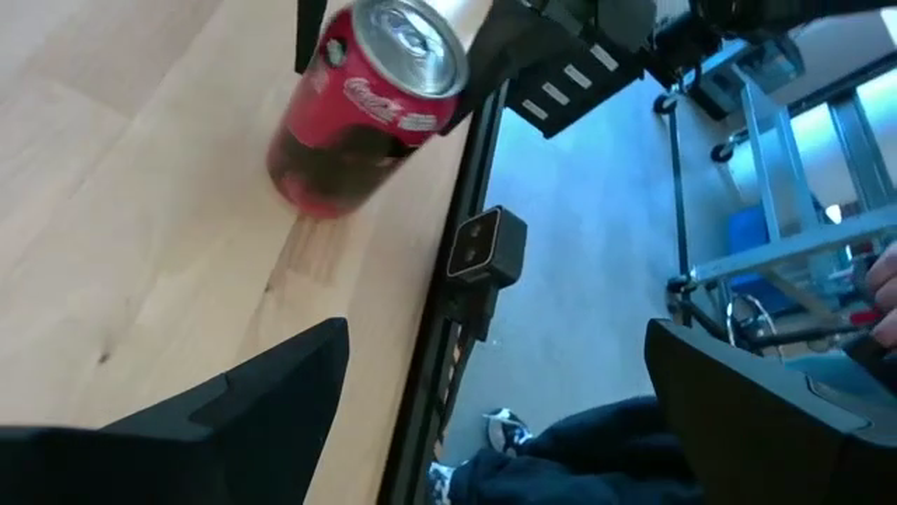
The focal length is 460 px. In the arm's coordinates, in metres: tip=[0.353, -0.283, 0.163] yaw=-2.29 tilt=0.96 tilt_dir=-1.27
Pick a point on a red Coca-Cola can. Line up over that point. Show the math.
Red Coca-Cola can: at (384, 79)
Spot straight below the gripper: (278, 401)
Gap right in the image ≈ -0.015 m (measured in the arm's xy plane; from this camera angle, the point appears right of the landing spot)
Gap up in the image ≈ 0.109 m
Image right, in the arm's axes = (cos(yaw), sin(yaw)) = (cos(-2.29), sin(-2.29)) = (-0.659, -0.752)
Image up, in the arm's axes = (-sin(yaw), cos(yaw)) = (0.752, -0.659)
Move = gap right · image right + gap up · image up = -0.015 · (-0.659, -0.752) + 0.109 · (0.752, -0.659) = (0.092, -0.061) m
New position = tip + move = (0.353, -0.283) + (0.092, -0.061) = (0.445, -0.344) m
Distance to move = √(0.092² + (-0.061)²) = 0.110 m
Lined up already (within 0.02 m)? 0.110 ≥ 0.02, so no
